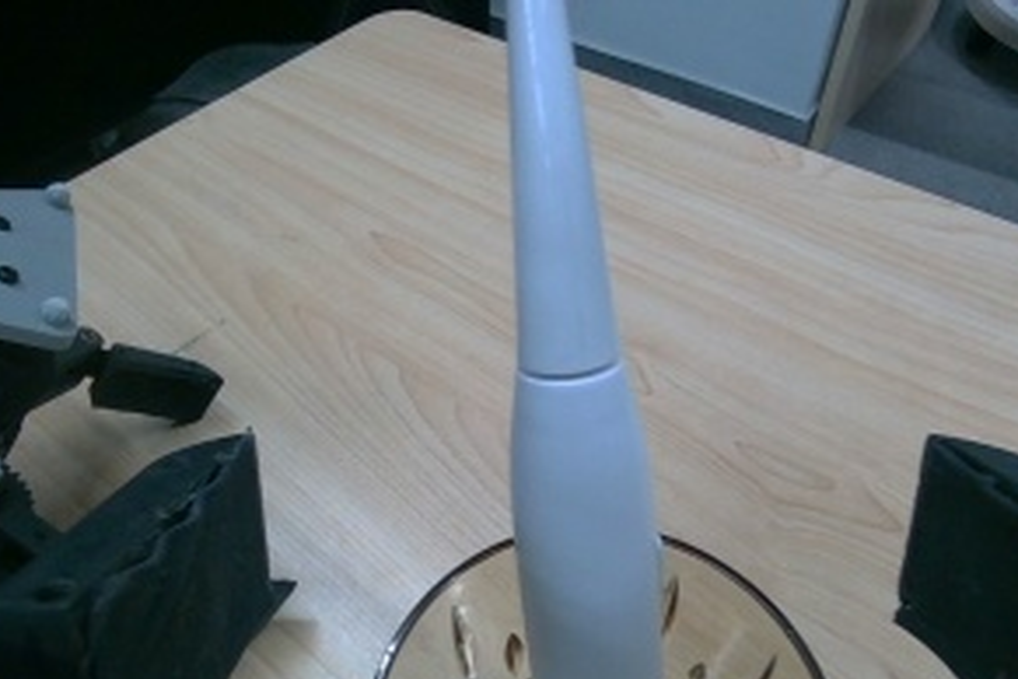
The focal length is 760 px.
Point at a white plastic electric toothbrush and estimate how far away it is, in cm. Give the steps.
Position in the image: (578, 463)
Edges: (511, 427), (633, 415)
Size in pixels = √((633 − 511)² + (427 − 415)²) = 123 px
True size ≈ 1.8 cm
Depth = focal length × true size / size in pixels = 760 × 1.8 / 123 = 11.1 cm
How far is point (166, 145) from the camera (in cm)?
41.1
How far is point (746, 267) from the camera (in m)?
0.334
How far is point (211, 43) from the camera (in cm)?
143.5
